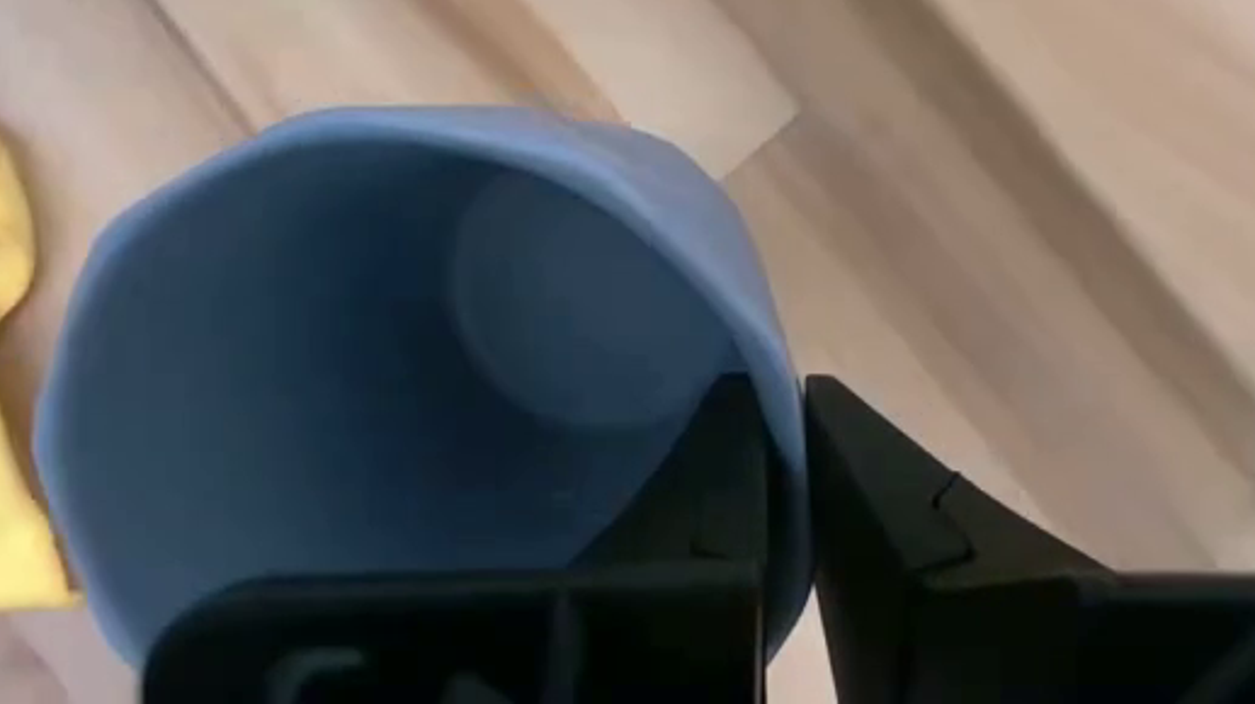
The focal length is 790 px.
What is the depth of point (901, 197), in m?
0.225
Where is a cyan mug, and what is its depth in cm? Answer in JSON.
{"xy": [413, 319], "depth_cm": 15.2}
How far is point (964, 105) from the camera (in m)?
0.222
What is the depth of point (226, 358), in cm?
11.3
